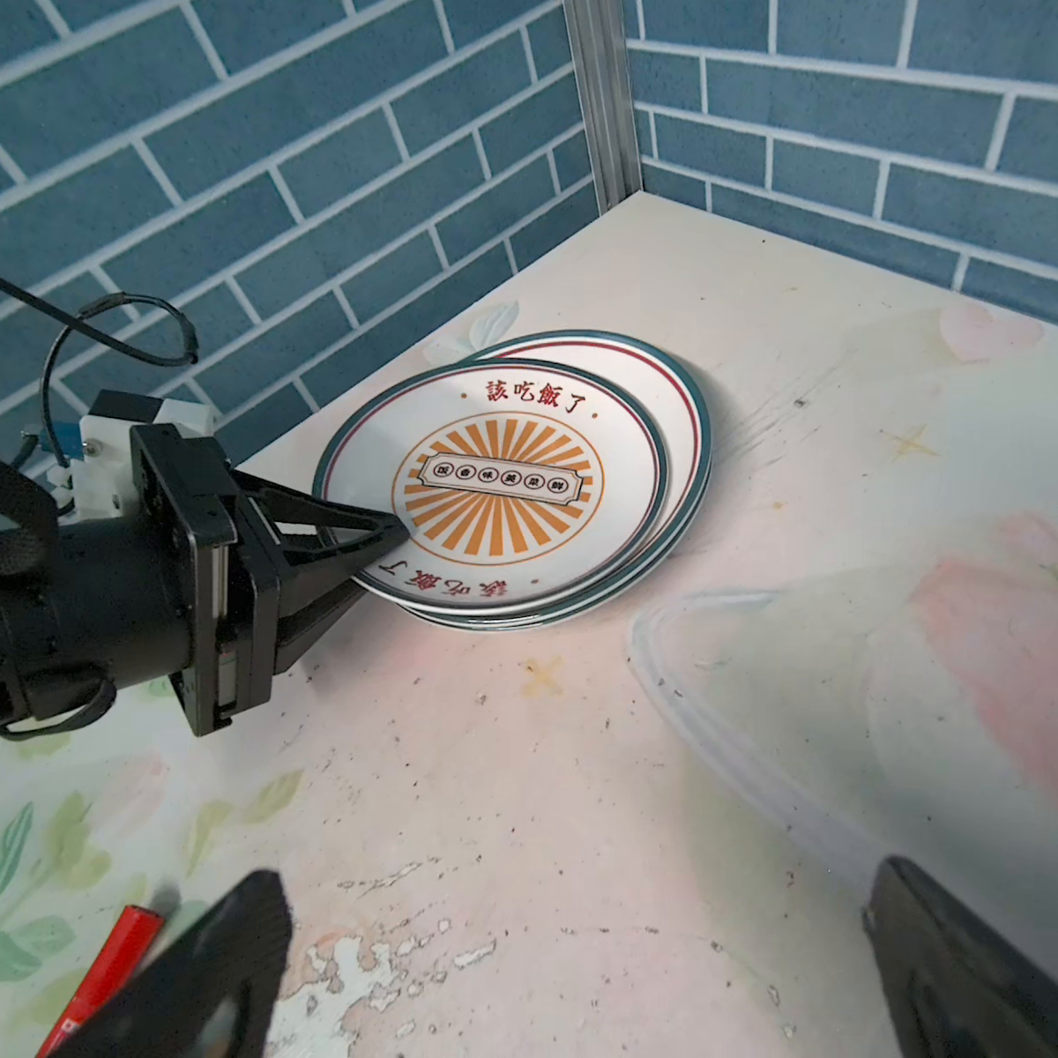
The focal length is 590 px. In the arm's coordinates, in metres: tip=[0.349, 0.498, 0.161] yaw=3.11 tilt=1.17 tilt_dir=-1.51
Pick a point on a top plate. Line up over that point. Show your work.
Top plate: pixel (498, 477)
Where the gripper would land: (657, 994)
Gap right in the picture ≈ -0.065 m
Gap up in the picture ≈ 0.230 m
Picture right, in the arm's axes = (cos(yaw), sin(yaw)) = (cos(3.11), sin(3.11)) = (-1.000, 0.032)
Picture up, in the arm's axes = (-sin(yaw), cos(yaw)) = (-0.032, -1.000)
Move = gap right × picture right + gap up × picture up = -0.065 × (-1.000, 0.032) + 0.230 × (-0.032, -1.000) = (0.058, -0.232) m
Goal = tip + move = (0.349, 0.498) + (0.058, -0.232) = (0.407, 0.266) m
Distance to move = √(0.058² + (-0.232)²) = 0.239 m
Lined up to begin with (within 0.02 m)? 0.239 ≥ 0.02, so no
